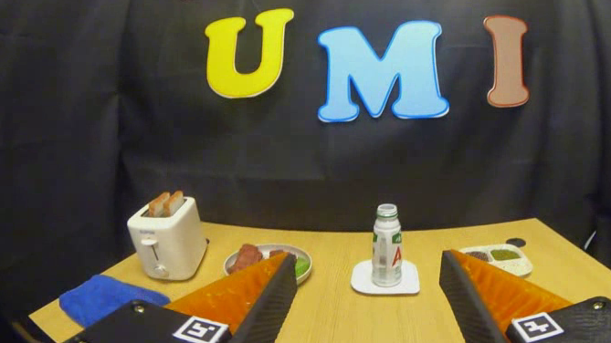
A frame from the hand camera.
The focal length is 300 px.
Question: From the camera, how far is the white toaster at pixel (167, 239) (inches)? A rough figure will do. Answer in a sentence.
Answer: The estimated depth of the white toaster at pixel (167, 239) from the camera is 23 inches.

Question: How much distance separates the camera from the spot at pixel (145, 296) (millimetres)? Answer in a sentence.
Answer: The spot at pixel (145, 296) appears at a camera distance of 476 millimetres.

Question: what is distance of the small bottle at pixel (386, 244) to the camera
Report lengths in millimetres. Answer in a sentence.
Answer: The small bottle at pixel (386, 244) appears at a camera distance of 531 millimetres.

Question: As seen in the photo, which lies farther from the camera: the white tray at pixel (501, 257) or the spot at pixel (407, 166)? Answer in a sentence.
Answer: Of the white tray at pixel (501, 257) and the spot at pixel (407, 166), the more distant from the viewpoint is the spot at pixel (407, 166).

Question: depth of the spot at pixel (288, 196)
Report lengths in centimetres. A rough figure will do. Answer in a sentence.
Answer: In camera coordinates, the spot at pixel (288, 196) has a depth of 88 centimetres.

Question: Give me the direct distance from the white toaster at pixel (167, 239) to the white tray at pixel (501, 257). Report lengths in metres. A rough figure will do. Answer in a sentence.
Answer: From the white toaster at pixel (167, 239) to the white tray at pixel (501, 257) it is 0.72 metres.

